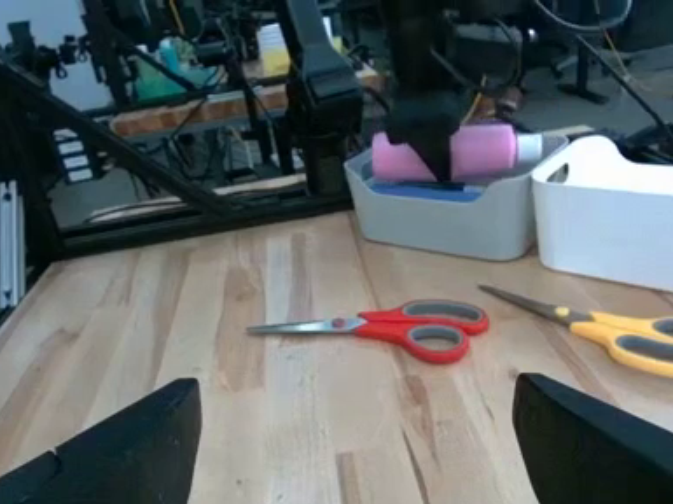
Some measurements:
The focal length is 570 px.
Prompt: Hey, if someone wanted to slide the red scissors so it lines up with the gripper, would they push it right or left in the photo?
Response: Left.

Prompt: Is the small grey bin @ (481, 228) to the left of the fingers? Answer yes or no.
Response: No.

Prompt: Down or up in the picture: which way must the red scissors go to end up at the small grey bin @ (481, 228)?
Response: Up.

